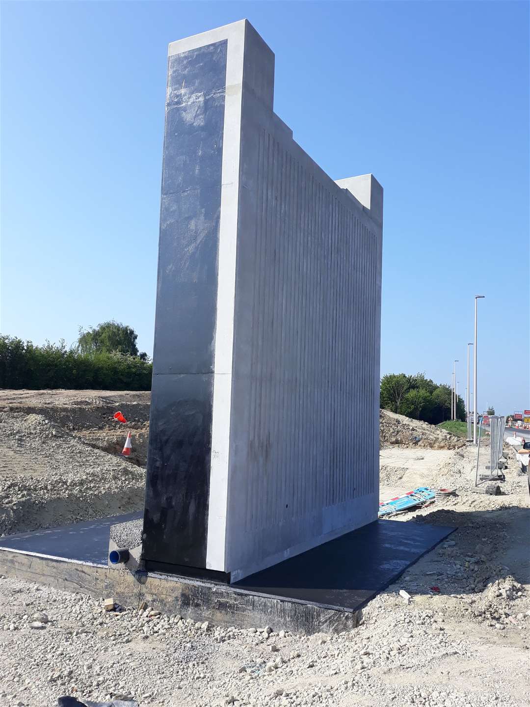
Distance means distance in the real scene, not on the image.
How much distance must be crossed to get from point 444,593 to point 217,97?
17.8ft

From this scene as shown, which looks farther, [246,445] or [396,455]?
[396,455]

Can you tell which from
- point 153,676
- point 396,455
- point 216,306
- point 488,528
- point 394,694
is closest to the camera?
point 394,694

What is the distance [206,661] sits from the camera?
4.54 metres

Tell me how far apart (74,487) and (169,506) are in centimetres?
638

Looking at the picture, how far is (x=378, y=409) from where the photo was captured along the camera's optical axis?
990cm

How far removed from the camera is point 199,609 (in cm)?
526

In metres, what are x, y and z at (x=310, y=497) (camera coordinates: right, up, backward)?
(0.58, -1.81, -7.12)

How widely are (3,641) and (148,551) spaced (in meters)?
1.45

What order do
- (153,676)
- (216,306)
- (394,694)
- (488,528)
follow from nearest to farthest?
(394,694) < (153,676) < (216,306) < (488,528)

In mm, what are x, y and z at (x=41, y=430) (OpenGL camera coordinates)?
(-6174, -2121, -15609)

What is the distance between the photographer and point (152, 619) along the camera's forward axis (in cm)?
533

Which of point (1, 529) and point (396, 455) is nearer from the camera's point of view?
point (1, 529)

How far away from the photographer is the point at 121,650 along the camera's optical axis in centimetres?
475

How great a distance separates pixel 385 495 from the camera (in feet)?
57.0

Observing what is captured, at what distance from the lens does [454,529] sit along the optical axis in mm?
8406

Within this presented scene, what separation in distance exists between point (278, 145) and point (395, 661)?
17.0ft

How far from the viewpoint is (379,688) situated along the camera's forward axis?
12.2 feet

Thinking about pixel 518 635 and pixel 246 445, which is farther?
pixel 246 445

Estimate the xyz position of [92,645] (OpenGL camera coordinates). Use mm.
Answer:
(-1492, -2516, -4875)

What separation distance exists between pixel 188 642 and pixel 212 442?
174cm

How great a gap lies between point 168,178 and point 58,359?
2977cm

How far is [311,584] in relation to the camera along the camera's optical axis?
547 cm
